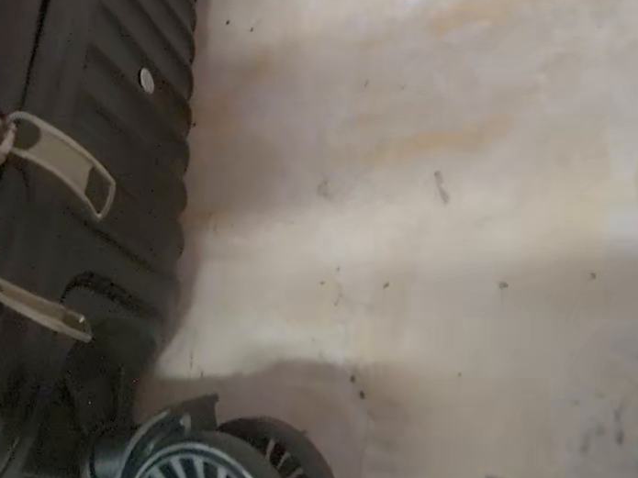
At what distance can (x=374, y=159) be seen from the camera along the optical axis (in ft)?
0.811

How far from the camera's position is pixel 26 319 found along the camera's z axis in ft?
0.527

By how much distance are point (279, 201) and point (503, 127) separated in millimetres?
86

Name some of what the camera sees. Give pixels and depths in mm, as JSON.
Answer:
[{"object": "zippers", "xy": [48, 161], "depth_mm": 168}]

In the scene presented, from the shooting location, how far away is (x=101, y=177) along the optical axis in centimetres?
19.4

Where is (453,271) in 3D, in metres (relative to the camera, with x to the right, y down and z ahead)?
(0.042, 0.009, 0.218)

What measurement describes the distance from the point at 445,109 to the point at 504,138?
0.025m

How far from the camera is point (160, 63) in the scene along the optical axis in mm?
254

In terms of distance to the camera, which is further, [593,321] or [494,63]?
[494,63]

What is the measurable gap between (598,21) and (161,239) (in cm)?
17.1

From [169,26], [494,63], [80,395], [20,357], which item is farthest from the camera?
[169,26]

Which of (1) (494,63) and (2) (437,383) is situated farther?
(1) (494,63)

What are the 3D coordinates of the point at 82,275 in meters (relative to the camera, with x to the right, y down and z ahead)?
(-0.076, 0.011, 0.188)

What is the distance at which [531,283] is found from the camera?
0.207 meters

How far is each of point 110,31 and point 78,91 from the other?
36 millimetres

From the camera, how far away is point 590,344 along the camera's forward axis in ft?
0.635

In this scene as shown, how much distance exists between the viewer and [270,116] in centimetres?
27.9

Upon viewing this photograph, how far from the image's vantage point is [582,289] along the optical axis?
7.89 inches
